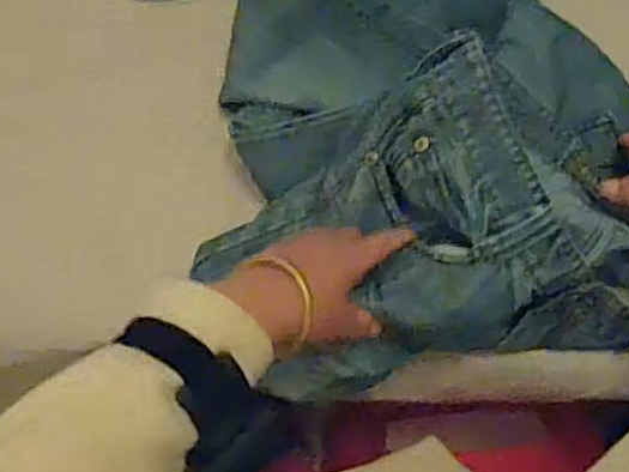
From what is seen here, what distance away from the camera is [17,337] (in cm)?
74.7

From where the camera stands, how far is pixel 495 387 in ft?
2.004

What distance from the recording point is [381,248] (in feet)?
1.698

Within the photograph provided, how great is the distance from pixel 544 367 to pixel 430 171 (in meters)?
0.213

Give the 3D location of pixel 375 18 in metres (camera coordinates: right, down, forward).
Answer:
(0.054, -0.189, 0.614)

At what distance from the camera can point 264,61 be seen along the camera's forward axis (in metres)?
0.614

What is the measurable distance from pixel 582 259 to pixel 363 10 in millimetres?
283

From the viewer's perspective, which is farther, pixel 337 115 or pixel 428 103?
pixel 337 115

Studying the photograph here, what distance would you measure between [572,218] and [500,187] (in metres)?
0.058

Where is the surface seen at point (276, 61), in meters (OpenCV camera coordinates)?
(-0.030, -0.147, 0.613)

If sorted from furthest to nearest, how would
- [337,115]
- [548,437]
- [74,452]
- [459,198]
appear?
1. [548,437]
2. [337,115]
3. [459,198]
4. [74,452]

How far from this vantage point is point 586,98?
561 millimetres

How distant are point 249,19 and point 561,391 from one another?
413mm

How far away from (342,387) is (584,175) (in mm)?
252

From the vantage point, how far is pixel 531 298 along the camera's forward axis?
51.5 cm

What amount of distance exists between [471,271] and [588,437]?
0.355m

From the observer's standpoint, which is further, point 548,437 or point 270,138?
point 548,437

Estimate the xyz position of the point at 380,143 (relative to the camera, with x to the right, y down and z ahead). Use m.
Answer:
(0.051, -0.070, 0.539)

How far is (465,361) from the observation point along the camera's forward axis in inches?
23.85

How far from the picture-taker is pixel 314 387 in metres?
0.565

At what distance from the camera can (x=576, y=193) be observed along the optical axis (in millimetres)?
520

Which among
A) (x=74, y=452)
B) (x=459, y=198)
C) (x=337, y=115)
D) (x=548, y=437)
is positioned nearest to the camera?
(x=74, y=452)

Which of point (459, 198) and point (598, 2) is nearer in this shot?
point (459, 198)
